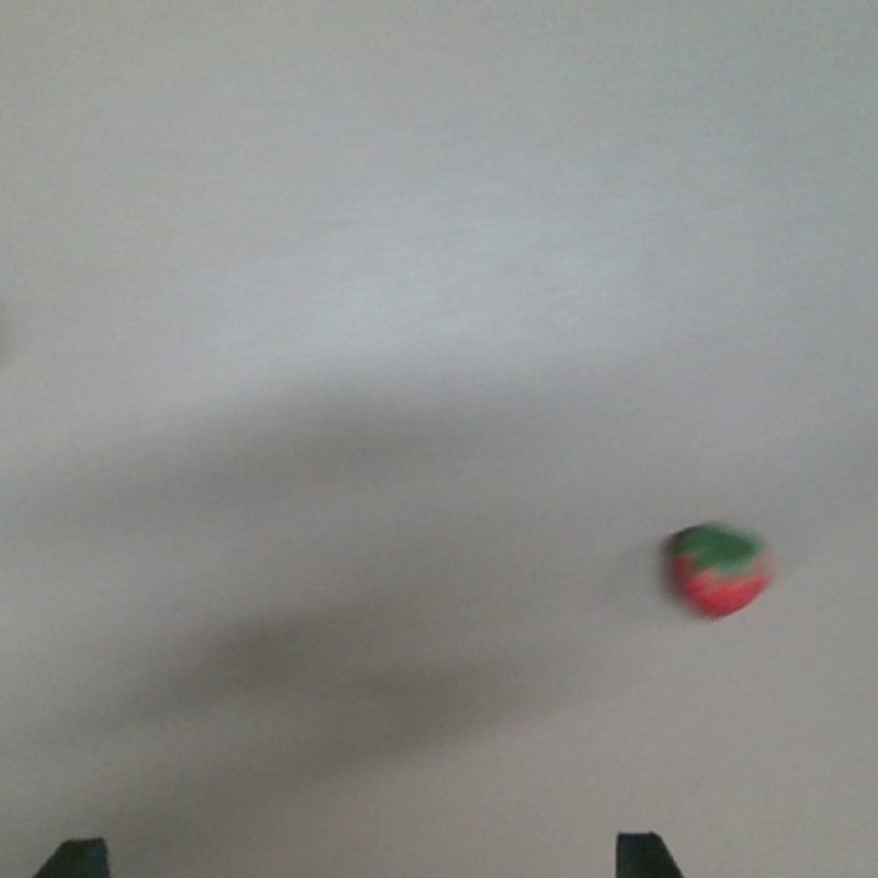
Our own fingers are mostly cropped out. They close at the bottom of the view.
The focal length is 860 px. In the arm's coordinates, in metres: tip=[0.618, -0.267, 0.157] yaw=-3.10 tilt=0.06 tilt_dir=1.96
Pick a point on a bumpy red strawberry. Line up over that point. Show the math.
Bumpy red strawberry: at (719, 561)
Where the gripper would land: (379, 622)
Error right in the image ≈ 0.124 m
Error up in the image ≈ 0.023 m
Image right, in the arm's axes = (cos(yaw), sin(yaw)) = (cos(-3.10), sin(-3.10)) = (-0.999, -0.042)
Image up, in the arm's axes = (-sin(yaw), cos(yaw)) = (0.042, -0.999)
Move = error right × image right + error up × image up = 0.124 × (-0.999, -0.042) + 0.023 × (0.042, -0.999) = (-0.123, -0.028) m
Target = tip + move = (0.618, -0.267) + (-0.123, -0.028) = (0.495, -0.295) m
Distance to move = √((-0.123)² + (-0.028)²) = 0.126 m
Lined up already (within 0.02 m)? 0.126 ≥ 0.02, so no
